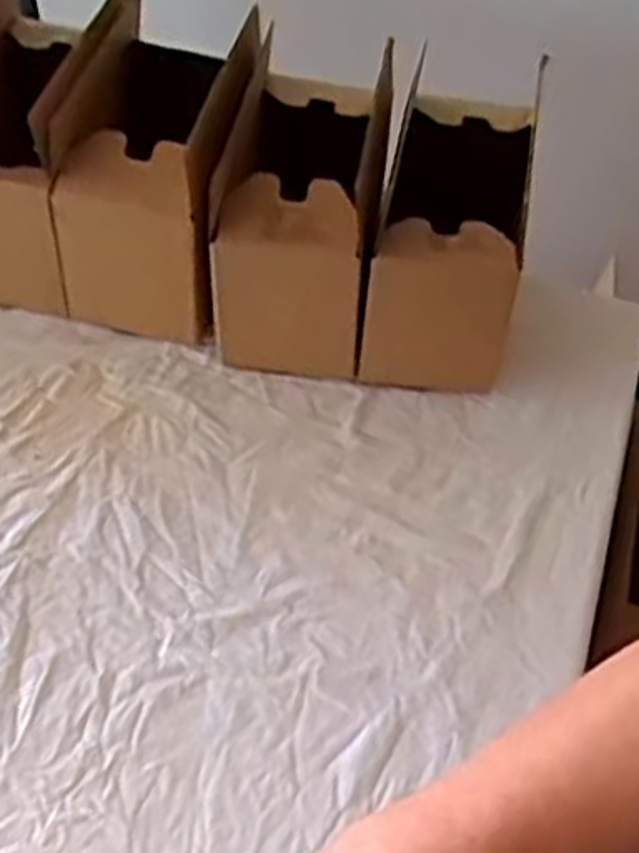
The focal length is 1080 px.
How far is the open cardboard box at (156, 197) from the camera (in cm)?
85.0
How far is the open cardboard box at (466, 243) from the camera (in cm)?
86.3
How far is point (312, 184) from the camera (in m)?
0.79
